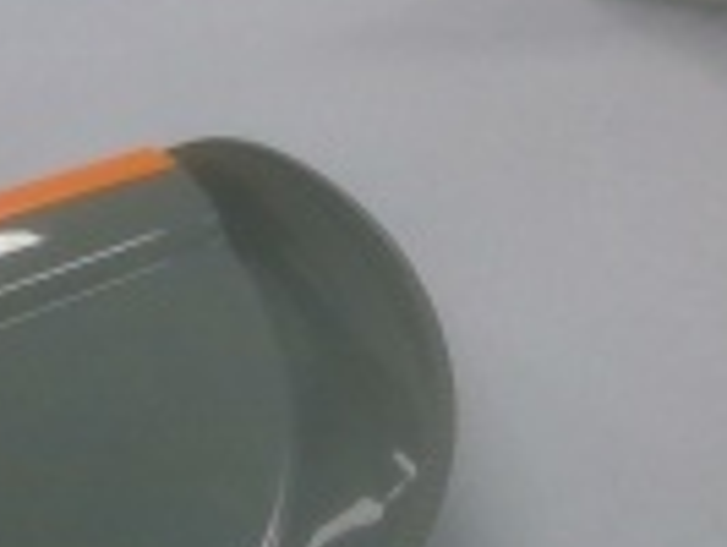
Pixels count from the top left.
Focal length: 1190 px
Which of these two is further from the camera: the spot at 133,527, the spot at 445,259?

The spot at 445,259.

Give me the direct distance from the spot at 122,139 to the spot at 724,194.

145 millimeters.

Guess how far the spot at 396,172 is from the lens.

286 millimeters.

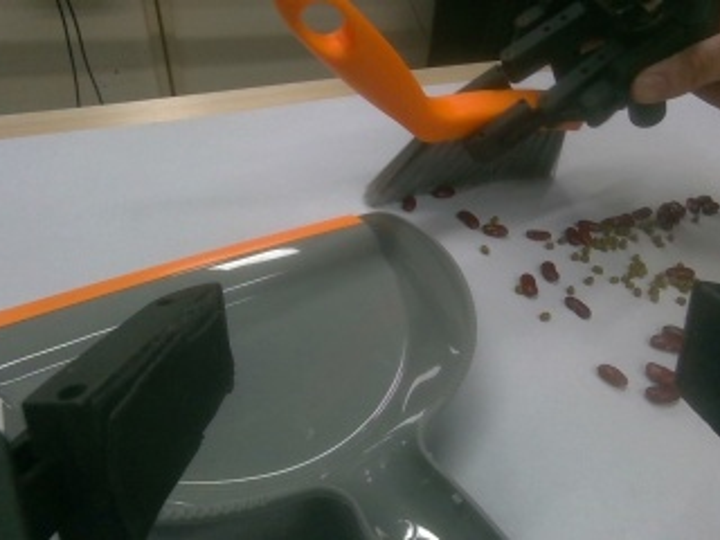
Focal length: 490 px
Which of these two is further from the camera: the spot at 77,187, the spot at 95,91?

The spot at 95,91.

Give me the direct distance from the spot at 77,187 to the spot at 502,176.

264 millimeters.

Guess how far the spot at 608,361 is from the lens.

208 millimeters.

